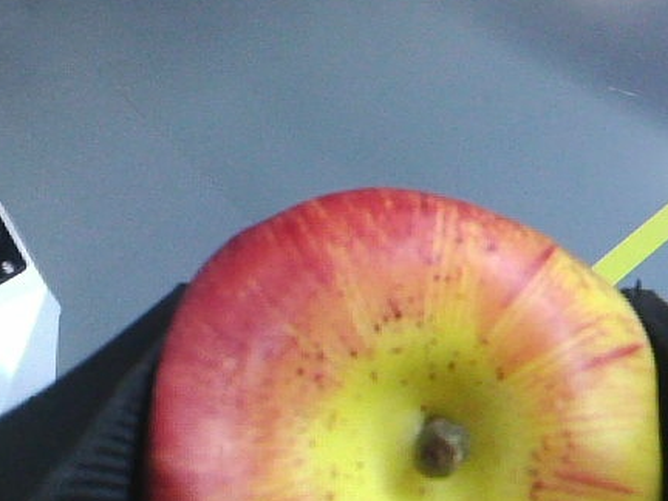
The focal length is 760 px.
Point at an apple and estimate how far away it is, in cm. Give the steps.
Location: (395, 368)
Opposite edges: (158, 367), (653, 367)
Apparent size = 653 − 158 = 495 px
Real size ≈ 6.0 cm
Distance from the camera = focal length × real size ÷ apparent size = 760 × 6.0 ÷ 495 = 9.2 cm
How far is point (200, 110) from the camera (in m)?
1.918
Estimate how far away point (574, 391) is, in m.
0.091
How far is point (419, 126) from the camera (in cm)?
177.8
